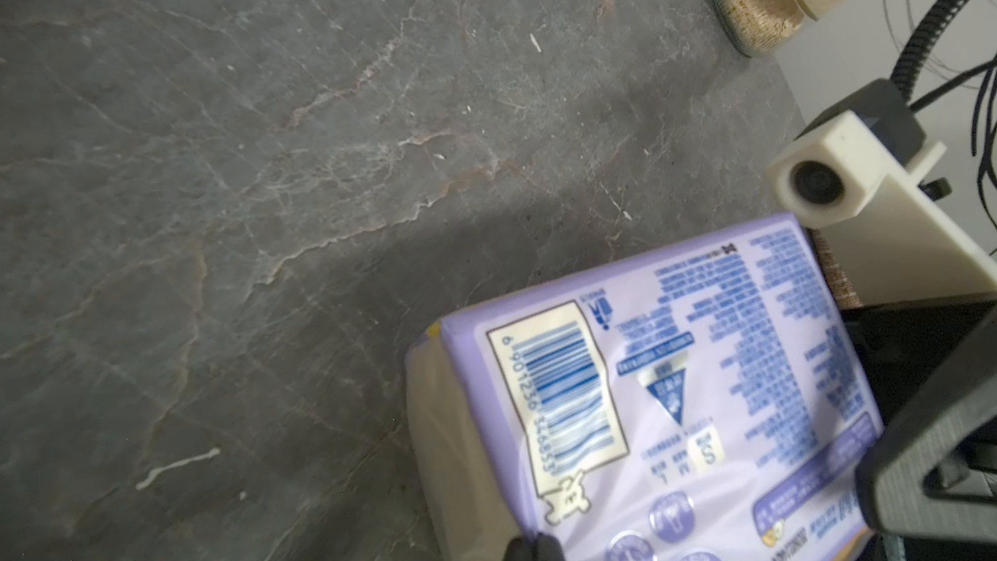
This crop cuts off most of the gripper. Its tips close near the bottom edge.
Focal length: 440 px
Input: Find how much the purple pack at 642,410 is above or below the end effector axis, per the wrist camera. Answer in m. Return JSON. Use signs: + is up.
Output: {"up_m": 0.021}
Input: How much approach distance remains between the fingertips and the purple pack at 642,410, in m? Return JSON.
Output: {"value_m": 0.018}
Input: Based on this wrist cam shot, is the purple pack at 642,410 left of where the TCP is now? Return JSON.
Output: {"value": false}
